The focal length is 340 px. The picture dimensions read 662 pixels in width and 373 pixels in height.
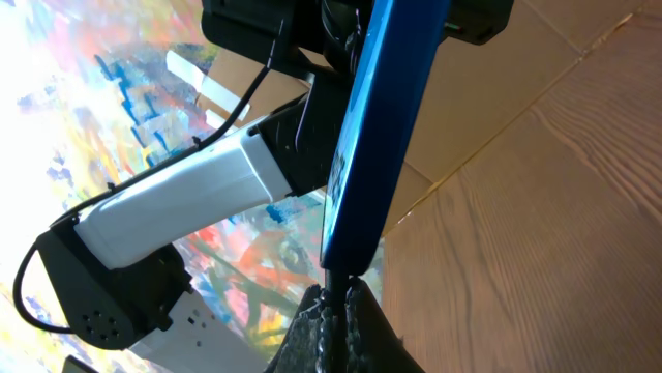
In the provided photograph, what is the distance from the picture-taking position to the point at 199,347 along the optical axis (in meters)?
0.351

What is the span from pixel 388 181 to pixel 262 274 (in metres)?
1.109

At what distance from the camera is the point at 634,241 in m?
0.346

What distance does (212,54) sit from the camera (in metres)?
0.786

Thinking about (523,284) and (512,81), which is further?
(512,81)

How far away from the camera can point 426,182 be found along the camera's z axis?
821mm

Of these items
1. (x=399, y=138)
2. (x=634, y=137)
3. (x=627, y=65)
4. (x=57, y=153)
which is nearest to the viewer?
(x=399, y=138)

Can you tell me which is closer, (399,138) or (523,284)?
(399,138)

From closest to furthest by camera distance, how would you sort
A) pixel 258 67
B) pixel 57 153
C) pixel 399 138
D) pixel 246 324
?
pixel 399 138
pixel 258 67
pixel 57 153
pixel 246 324

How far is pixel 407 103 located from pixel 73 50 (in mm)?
1083

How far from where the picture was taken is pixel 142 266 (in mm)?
326

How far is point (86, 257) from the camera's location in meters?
0.273

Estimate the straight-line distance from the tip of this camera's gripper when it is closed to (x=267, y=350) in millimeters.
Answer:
1378

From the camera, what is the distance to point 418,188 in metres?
0.832

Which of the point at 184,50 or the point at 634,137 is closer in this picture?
the point at 634,137

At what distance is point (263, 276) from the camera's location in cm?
111.6

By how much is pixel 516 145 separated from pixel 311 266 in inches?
26.41

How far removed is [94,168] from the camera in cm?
102.8

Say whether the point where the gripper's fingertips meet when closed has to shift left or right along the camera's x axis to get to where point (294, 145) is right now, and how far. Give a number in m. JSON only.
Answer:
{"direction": "left", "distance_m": 0.022}

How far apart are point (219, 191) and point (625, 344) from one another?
377 millimetres

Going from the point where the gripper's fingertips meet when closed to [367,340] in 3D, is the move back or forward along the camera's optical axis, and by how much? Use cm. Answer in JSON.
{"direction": "back", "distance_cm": 2.7}

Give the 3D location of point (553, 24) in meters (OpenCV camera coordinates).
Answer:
(0.417, -0.295, 0.613)

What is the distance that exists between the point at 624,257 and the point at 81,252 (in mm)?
514

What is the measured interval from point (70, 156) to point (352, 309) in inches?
48.86

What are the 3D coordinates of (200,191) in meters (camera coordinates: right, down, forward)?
(-0.092, 0.005, 0.242)

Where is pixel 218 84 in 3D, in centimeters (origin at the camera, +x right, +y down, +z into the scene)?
(-26.3, -24.2, 80.8)

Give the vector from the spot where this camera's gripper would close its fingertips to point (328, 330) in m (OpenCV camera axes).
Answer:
(0.000, -0.003, -0.021)
